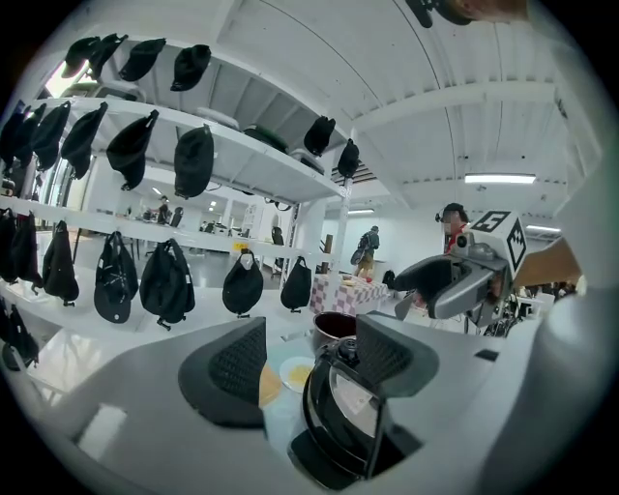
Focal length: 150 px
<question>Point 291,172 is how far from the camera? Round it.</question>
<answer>The depth is 71 cm.</answer>
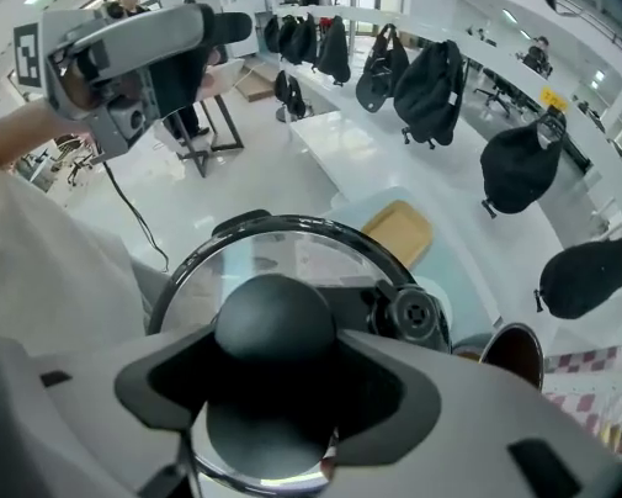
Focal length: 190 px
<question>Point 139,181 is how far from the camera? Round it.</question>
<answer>The depth is 131 cm.</answer>
